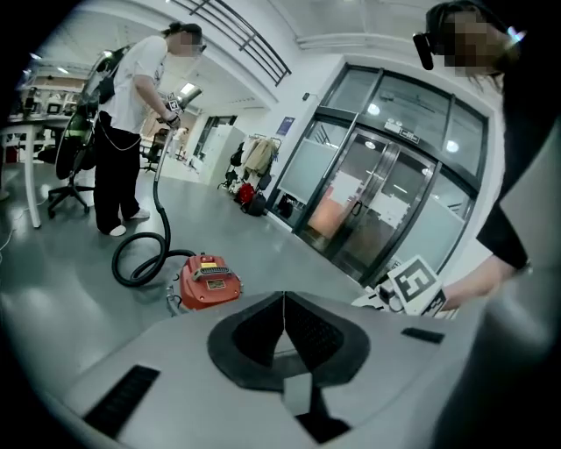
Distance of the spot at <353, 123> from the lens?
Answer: ~1.96 metres
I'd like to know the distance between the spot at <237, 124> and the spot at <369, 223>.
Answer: ~4.54 metres
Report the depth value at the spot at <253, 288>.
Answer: ~1.05 metres
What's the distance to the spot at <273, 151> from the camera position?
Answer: ~2.36 metres
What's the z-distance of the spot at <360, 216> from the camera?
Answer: ~2.08 metres
